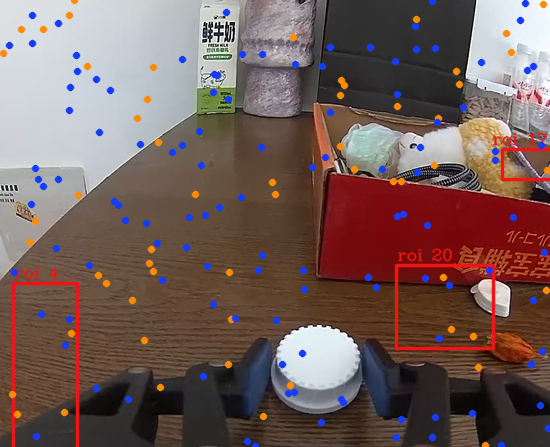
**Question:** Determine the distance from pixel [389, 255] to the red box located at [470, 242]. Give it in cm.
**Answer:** 5.2

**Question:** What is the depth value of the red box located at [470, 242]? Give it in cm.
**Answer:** 20.4

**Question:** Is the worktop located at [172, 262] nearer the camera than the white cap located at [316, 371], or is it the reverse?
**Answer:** white cap

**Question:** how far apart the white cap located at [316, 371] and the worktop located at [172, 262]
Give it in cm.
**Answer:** 14.2

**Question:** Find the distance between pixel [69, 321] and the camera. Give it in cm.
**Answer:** 18.8

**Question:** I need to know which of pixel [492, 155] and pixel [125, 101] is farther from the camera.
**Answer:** pixel [125, 101]

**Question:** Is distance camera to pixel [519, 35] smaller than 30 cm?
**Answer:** No.

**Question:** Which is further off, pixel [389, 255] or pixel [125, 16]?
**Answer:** pixel [125, 16]

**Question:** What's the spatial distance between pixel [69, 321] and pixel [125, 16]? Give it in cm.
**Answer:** 73.2

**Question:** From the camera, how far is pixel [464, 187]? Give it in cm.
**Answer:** 24.2

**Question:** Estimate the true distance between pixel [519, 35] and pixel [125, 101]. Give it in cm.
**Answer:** 86.8

